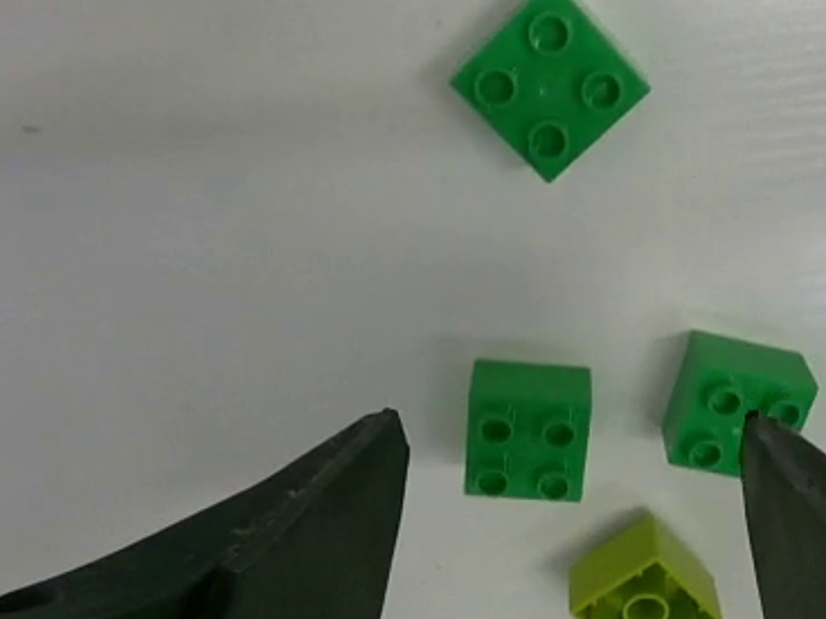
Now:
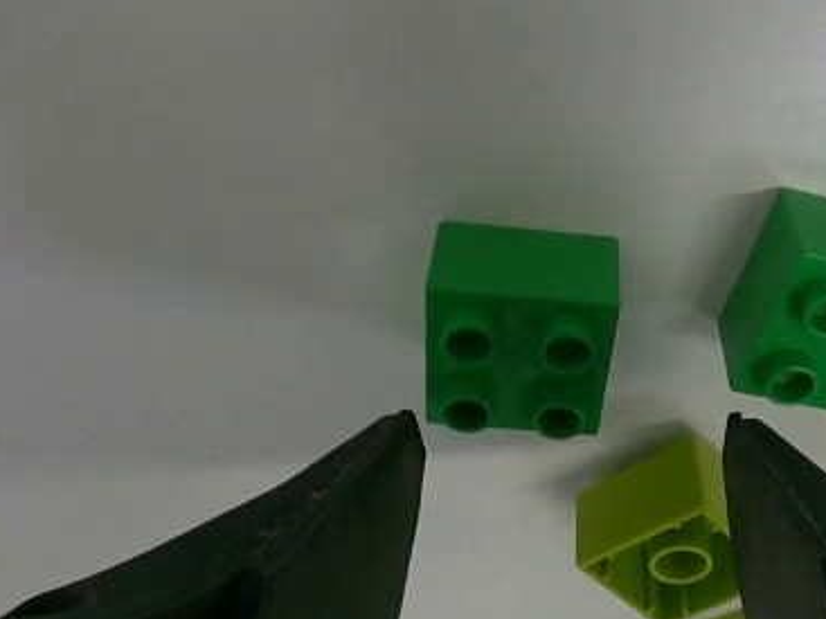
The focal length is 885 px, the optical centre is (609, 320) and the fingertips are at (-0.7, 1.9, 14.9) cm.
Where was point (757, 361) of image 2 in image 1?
[682, 440]
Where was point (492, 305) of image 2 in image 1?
[510, 404]
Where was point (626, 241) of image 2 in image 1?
[596, 371]
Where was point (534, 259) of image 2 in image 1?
[536, 379]
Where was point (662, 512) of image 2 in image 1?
[630, 563]
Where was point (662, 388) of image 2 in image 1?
[625, 478]
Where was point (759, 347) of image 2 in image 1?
[683, 430]
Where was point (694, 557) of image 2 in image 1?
[655, 604]
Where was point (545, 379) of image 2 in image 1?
[545, 455]
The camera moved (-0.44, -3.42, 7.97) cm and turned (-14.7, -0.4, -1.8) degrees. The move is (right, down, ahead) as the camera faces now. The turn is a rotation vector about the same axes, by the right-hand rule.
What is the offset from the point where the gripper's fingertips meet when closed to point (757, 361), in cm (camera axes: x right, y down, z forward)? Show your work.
Match in image 1: (682, 440)
Lens distortion: small
With the camera's turn undone = (682, 440) rotated by (14.7, 0.4, 1.8) degrees = (688, 214)
Disparity in y = 214 - 361 = -147 px
Pixels from centre = 214 - 320 = -106 px
Depth = (focal length × move down - pixels from centre × move ahead) / disparity = (885 × (-3.42) - (-106) × 7.97) / (-147) = (-3026.7 - (-844.82)) / (-147) = -2181.88 / (-147) = 14.8 cm
Right of the camera = (x - centre x) × depth / focal length = (757 - 609) × 14.8 / 885 = 2.5 cm
Down from the camera = (y - centre y) × depth / focal length = (361 - 320) × 14.8 / 885 = 0.7 cm
Offset = (right, down, depth) - fingertips = (2.5, 0.7, 14.8) - (-0.7, 1.9, 14.9) = (3.2, -1.2, -0.1) cm
Between the fingers? maybe
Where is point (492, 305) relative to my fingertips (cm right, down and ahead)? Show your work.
Match in image 1: (510, 404)
Lens distortion: small
With the camera's turn undone = (510, 404) rotated by (14.7, 0.4, 1.8) degrees = (516, 172)
Disparity in y = 172 - 305 = -133 px
Pixels from centre = 172 - 320 = -148 px
Depth = (focal length × move down - pixels from centre × move ahead) / disparity = (885 × (-3.42) - (-148) × 7.97) / (-133) = (-3026.7 - (-1179.56)) / (-133) = -1847.14 / (-133) = 13.9 cm
Right of the camera = (x - centre x) × depth / focal length = (492 - 609) × 13.9 / 885 = -1.8 cm
Down from the camera = (y - centre y) × depth / focal length = (305 - 320) × 13.9 / 885 = -0.2 cm
Offset = (right, down, depth) - fingertips = (-1.8, -0.2, 13.9) - (-0.7, 1.9, 14.9) = (-1.1, -2.1, -1.0) cm
Between the fingers? no
